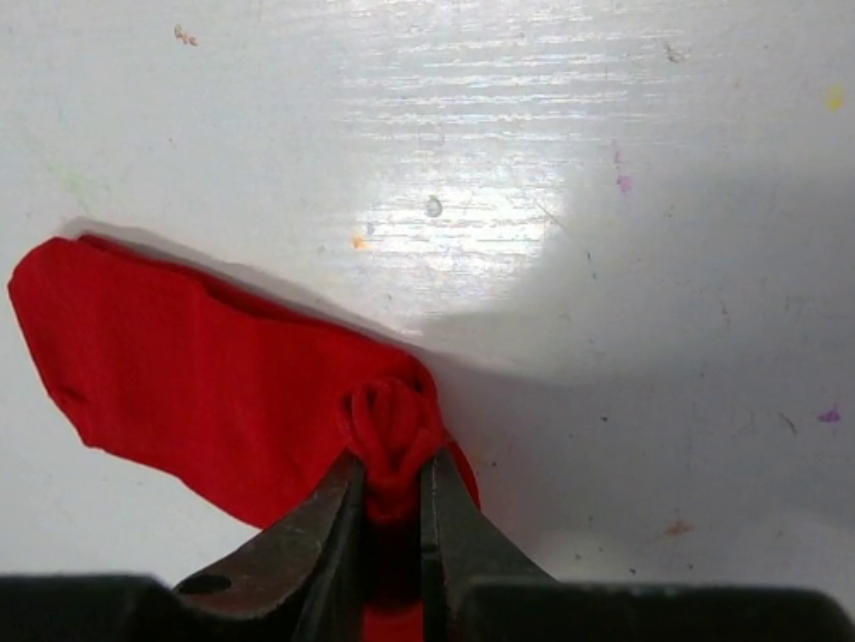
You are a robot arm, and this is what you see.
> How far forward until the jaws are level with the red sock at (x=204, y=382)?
It's 3.5 cm.
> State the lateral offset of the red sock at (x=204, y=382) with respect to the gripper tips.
Roughly 5.5 cm to the left.
